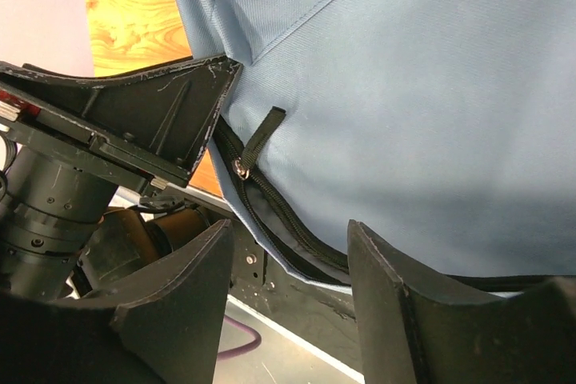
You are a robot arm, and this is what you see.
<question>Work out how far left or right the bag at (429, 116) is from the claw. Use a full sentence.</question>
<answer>For the fingers to line up with the bag, the hand should shift 0.072 m right.</answer>
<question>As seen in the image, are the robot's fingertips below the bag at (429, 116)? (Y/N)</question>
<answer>Y.</answer>
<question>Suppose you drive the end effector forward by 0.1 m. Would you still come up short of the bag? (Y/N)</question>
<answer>N</answer>
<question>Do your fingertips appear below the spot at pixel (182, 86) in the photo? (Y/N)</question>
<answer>Y.</answer>
